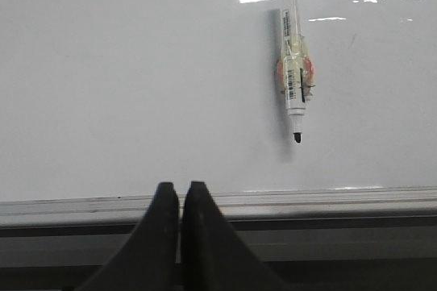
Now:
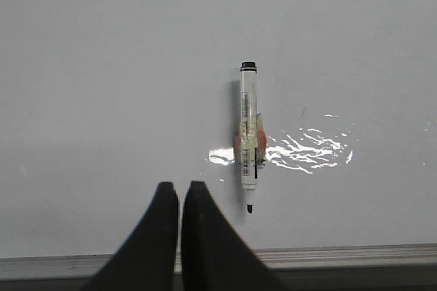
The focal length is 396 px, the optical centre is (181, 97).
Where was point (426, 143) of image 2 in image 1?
out of view
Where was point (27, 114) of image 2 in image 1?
[49, 50]
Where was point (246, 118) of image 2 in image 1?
[288, 37]
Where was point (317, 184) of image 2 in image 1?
[376, 116]
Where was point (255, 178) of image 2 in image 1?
[303, 102]
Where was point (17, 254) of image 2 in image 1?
[33, 196]
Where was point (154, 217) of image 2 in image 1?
on the gripper
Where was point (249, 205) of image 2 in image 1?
[297, 134]
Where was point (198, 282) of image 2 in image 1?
on the gripper
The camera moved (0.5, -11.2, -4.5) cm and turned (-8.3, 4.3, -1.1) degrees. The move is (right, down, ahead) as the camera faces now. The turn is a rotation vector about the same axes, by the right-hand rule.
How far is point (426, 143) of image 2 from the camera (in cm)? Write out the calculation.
Same point in image 1: out of view, so can't triangulate
Depth by eye ~ 38.3 cm
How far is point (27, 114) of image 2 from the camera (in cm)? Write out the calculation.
Same point in image 1: (49, 50)
Lens distortion: small
With the camera's turn undone = (49, 50) rotated by (8.3, -4.3, 1.1) degrees = (12, -15)
Shift in y = -15 - 114 = -129 px
Pixels from centre = -15 - 97 = -112 px
Depth = (focal length * move down - pixels from centre * move ahead) / shift = (396 * (-11.2) - (-112) * (-4.5)) / (-129) = (-4435.2 - 504) / (-129) = -4939.2 / (-129) = 38.3 cm
